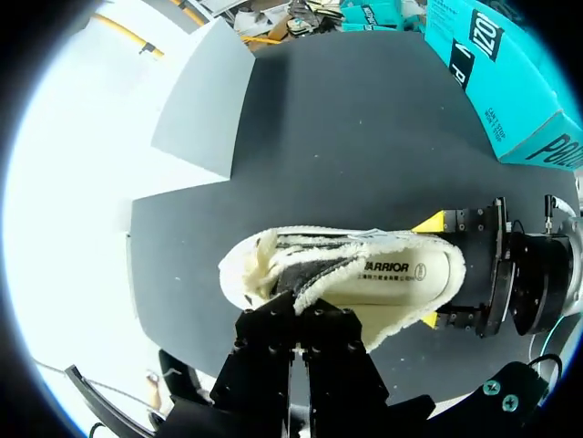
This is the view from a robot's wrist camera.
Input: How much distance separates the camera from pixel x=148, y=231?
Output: The camera is 13.5 inches from pixel x=148, y=231.
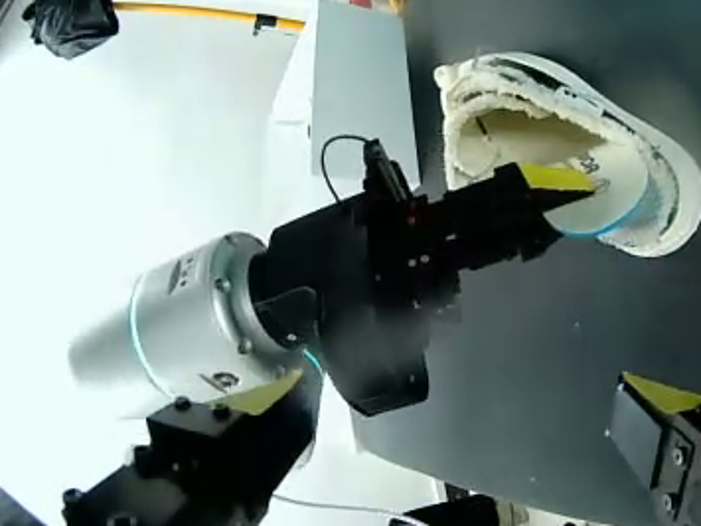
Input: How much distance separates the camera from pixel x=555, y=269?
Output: The camera is 11.8 inches from pixel x=555, y=269.
